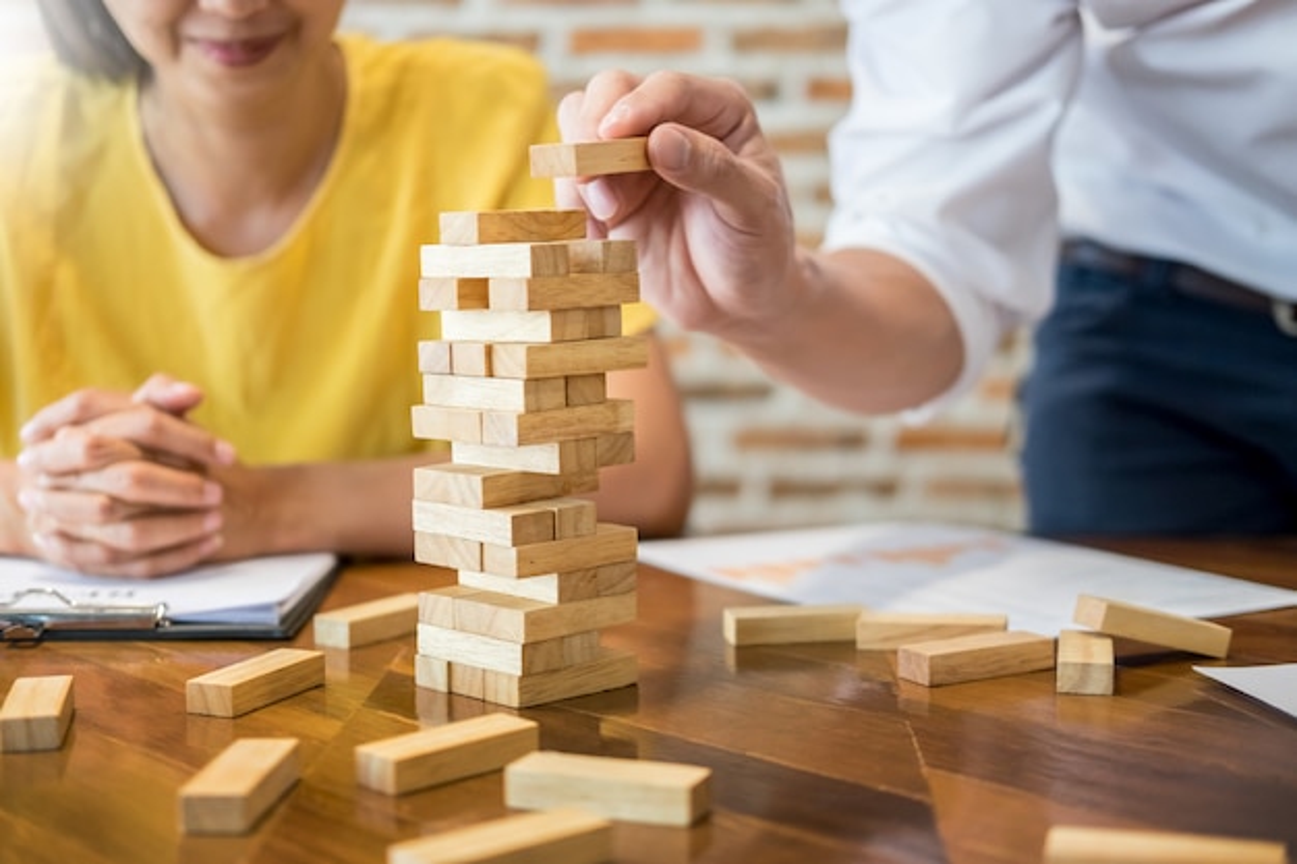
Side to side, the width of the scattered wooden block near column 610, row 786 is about 0.8 inches.
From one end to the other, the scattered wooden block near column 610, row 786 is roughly 2.8 inches.
